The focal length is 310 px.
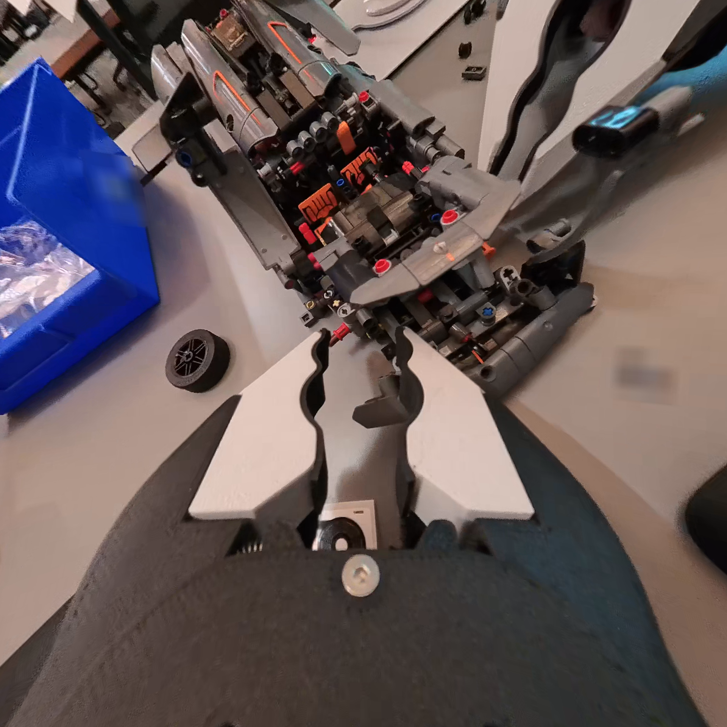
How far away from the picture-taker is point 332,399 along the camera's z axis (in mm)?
175

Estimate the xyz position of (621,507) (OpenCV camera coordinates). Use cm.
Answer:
(9.8, 5.5, 11.6)

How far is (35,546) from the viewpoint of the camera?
0.210 meters

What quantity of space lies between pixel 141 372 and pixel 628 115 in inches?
11.66

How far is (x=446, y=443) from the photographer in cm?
7.7

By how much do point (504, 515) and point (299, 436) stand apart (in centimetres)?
5.0

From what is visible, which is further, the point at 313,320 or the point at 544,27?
the point at 313,320

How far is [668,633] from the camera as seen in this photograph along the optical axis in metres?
0.101

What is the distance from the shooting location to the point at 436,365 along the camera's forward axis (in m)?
0.106

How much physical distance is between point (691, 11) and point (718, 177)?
0.268 ft

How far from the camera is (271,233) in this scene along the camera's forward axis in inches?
6.61

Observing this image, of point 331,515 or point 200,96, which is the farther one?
point 331,515

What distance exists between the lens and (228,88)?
0.176 metres

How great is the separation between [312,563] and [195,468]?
38mm

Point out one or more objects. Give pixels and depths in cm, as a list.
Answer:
- glossy blue plastic bin (70, 220): 20.5 cm
- lego car (354, 188): 17.8 cm
- smooth pale bench (98, 452): 22.3 cm
- loose rubbery black wheel (198, 361): 20.4 cm
- red pin (341, 330): 16.5 cm

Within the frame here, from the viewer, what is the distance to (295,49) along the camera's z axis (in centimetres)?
17.2

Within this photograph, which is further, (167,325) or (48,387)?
(48,387)

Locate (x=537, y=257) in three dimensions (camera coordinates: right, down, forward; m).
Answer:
(0.071, -0.043, 0.125)
